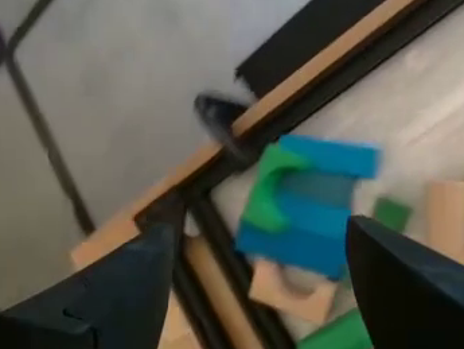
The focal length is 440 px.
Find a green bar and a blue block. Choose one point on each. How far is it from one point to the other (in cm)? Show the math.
Green bar: pixel (338, 342), depth ≈ 32.0 cm
Blue block: pixel (343, 159), depth ≈ 32.9 cm
Gap across the image ≈ 13.5 cm
Depth gap = 32.9 − 32.0 = 0.9 cm
Distance = √(gap across the image² + depth gap²) = √(13.5² + 0.9²) = 13.5 cm
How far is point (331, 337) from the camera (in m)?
0.323
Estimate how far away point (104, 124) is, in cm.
159.1
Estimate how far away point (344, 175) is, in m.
0.332
